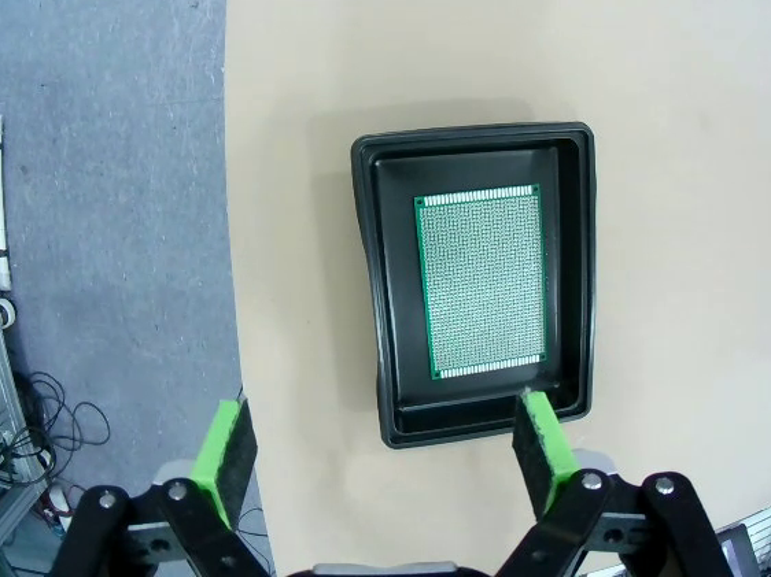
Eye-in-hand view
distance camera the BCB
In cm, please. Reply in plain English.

That's 30.5 cm.

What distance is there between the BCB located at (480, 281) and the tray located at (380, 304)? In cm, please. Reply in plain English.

roughly 7.1 cm

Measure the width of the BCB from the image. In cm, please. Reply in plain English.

That'd be about 8.1 cm.

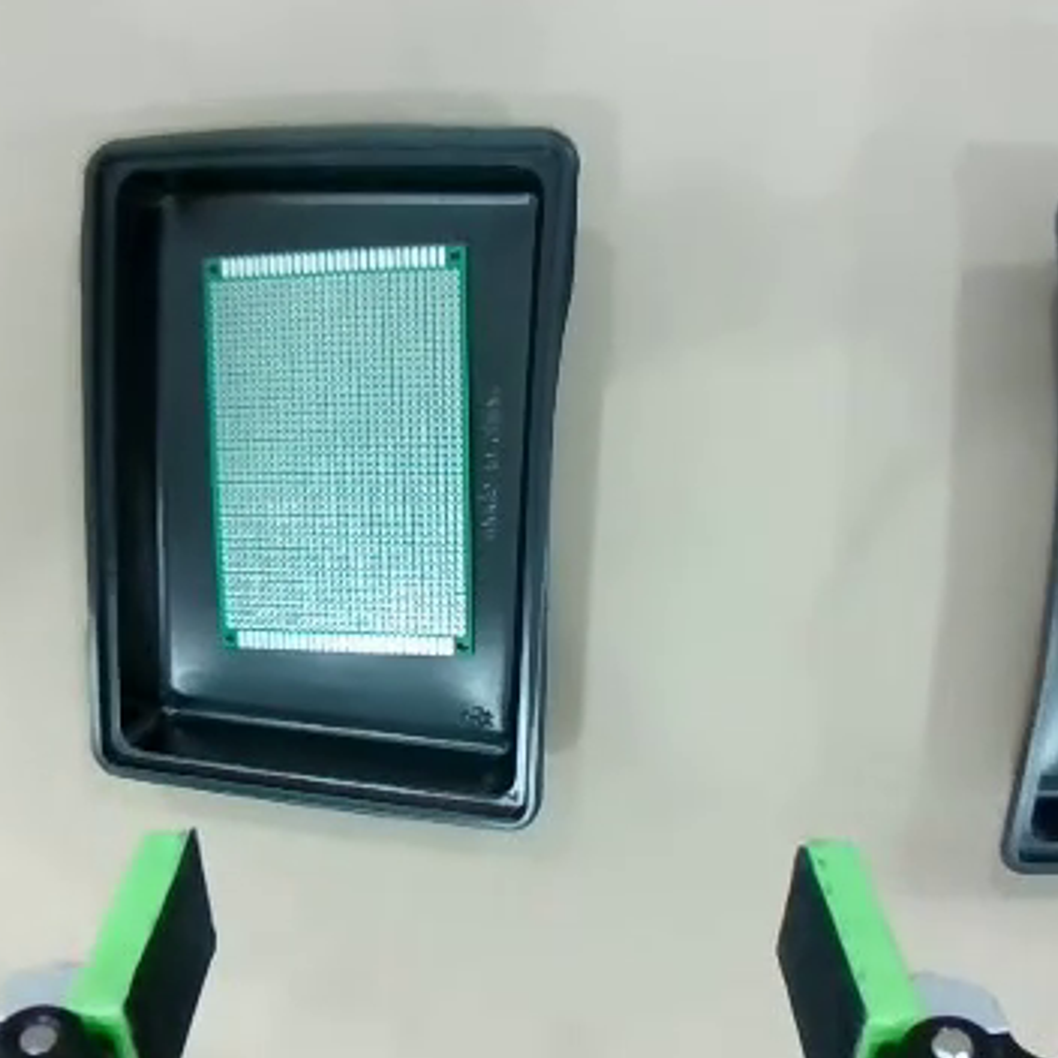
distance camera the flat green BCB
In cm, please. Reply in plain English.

That's 31.2 cm.

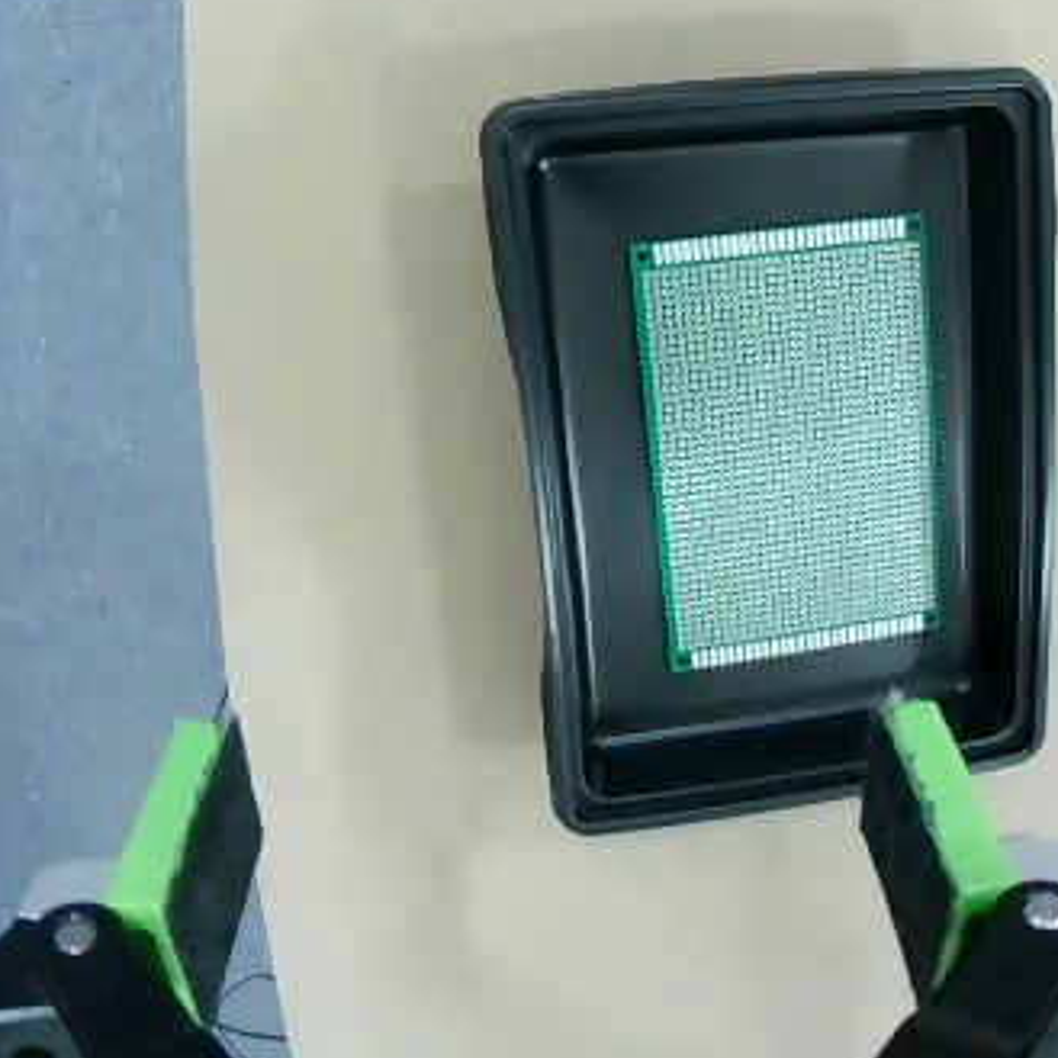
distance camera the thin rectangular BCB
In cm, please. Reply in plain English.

That's 30.5 cm.

